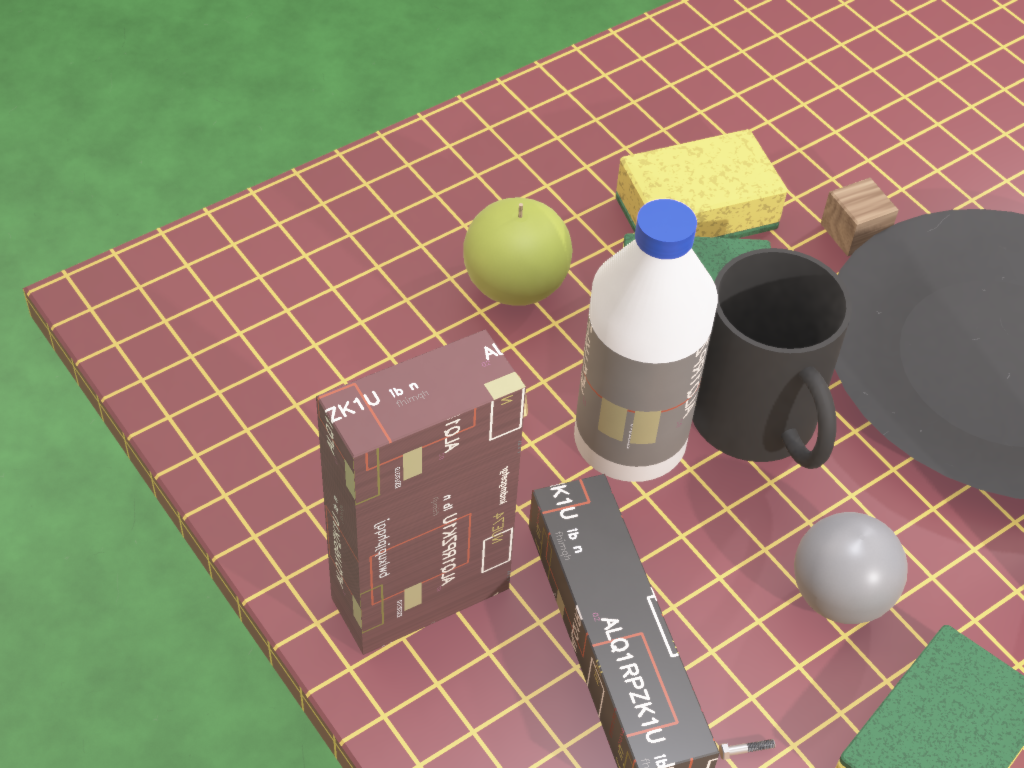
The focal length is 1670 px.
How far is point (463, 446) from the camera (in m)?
0.780
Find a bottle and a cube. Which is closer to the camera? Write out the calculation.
Bottle: at (645, 348), depth ~ 86.5 cm
Cube: at (857, 214), depth ~ 105.6 cm
Comparison: 86.5 < 105.6
Closer: bottle
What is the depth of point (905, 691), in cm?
85.3
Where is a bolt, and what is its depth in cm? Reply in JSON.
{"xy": [744, 748], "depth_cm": 85.2}
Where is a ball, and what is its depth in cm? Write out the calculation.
Location: (850, 568)
Opposite edges: (794, 568), (906, 568)
Span in the image = 906 - 794 = 112 px
Physical span ~ 5.8 cm
Distance = focal length * physical span / span in the image = 1670 * 5.8 / 112 = 86.5 cm
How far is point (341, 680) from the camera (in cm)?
87.2
